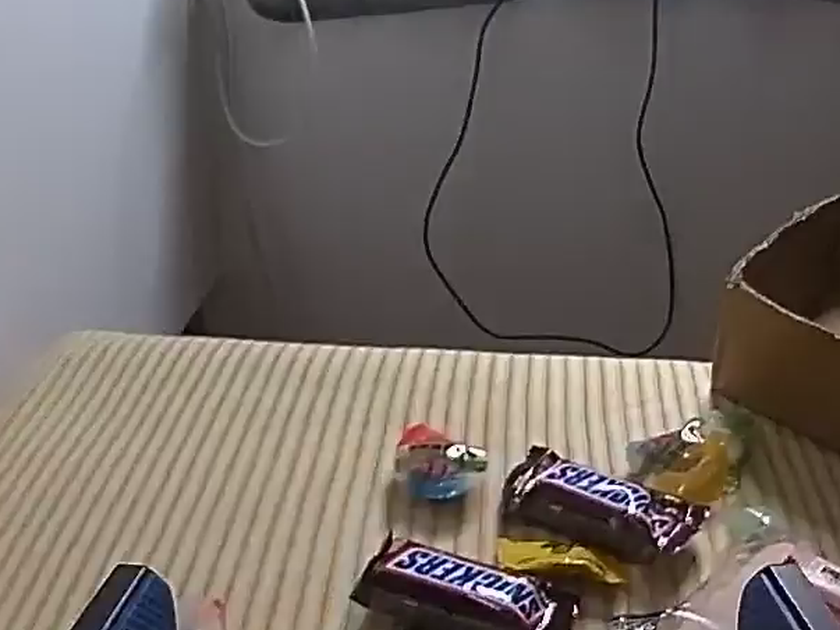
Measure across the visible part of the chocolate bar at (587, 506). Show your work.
True size ≈ 7.7 cm
Edges: (508, 477), (688, 544)
Apparent size = sqrt((688 - 508)^2 + (544 - 477)^2) = 192 px
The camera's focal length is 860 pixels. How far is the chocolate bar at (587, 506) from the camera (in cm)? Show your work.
Depth = focal length * true size / apparent size = 860 * 7.7 / 192 = 34.5 cm
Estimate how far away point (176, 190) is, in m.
0.656
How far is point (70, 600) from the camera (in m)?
0.290
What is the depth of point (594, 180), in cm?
69.4
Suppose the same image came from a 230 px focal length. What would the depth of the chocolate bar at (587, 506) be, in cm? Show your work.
Depth = focal length * true size / apparent size = 230 * 7.7 / 192 = 9.2 cm
